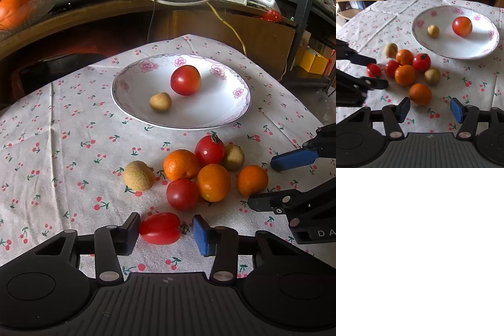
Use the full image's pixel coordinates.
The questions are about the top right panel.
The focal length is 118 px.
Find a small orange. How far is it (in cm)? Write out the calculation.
Pixel: (420, 93)
Edge pixels: (409, 89), (431, 99)
Size in the image = √((431 - 409)² + (99 - 89)²) = 24 px
True size ≈ 3.2 cm
Distance from the camera = focal length · true size / size in the image = 118 · 3.2 / 24 = 15.7 cm
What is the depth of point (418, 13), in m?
0.308
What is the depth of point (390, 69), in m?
0.183
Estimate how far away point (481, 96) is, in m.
0.171
